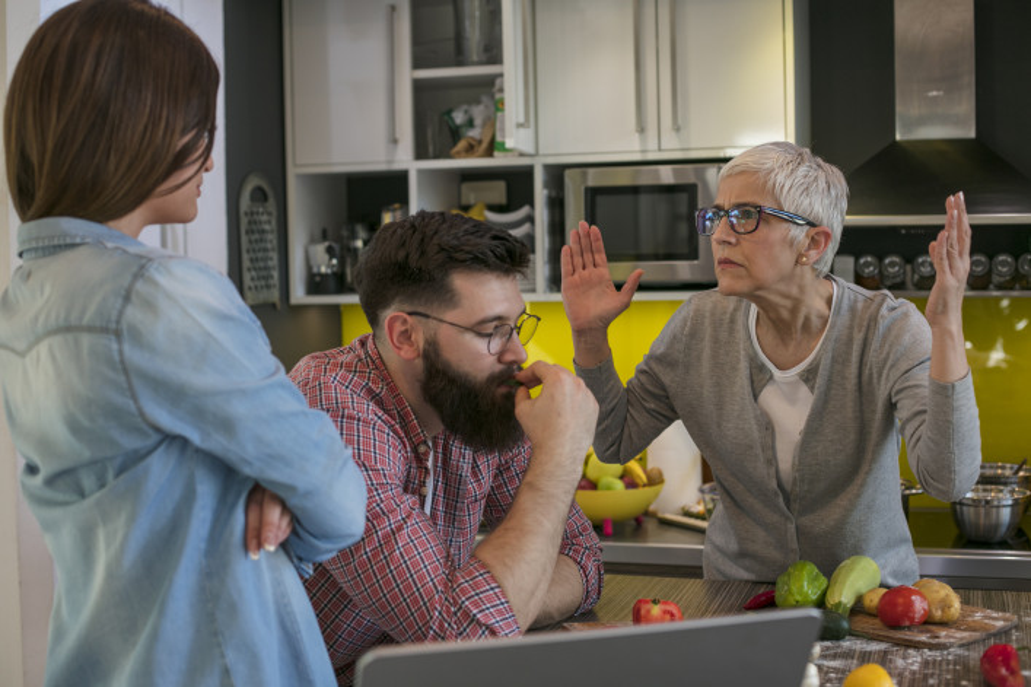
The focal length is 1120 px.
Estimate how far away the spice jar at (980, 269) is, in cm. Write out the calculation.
Endpoints: (981, 253), (978, 290)
Actual span ~ 11.4 cm
Span in pixels = sqrt((981 - 978)**2 + (290 - 253)**2) = 37 px
Depth = focal length * actual span / span in pixels = 1120 * 11.4 / 37 = 345.1 cm
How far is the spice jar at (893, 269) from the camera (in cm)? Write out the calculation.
Endpoints: (893, 254), (893, 289)
Actual span ~ 11.1 cm
Span in pixels = 289 - 254 = 35 px
Depth = focal length * actual span / span in pixels = 1120 * 11.1 / 35 = 355.2 cm
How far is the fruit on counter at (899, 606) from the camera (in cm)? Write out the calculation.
Endpoints: (877, 607), (928, 606)
Actual span ~ 7.7 cm
Span in pixels = sqrt((928 - 877)**2 + (607 - 606)**2) = 51 px
Depth = focal length * actual span / span in pixels = 1120 * 7.7 / 51 = 169.1 cm
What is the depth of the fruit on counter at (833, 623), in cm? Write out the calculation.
Endpoints: (832, 610), (832, 641)
Actual span ~ 4.5 cm
Span in pixels = 641 - 610 = 31 px
Depth = focal length * actual span / span in pixels = 1120 * 4.5 / 31 = 162.6 cm
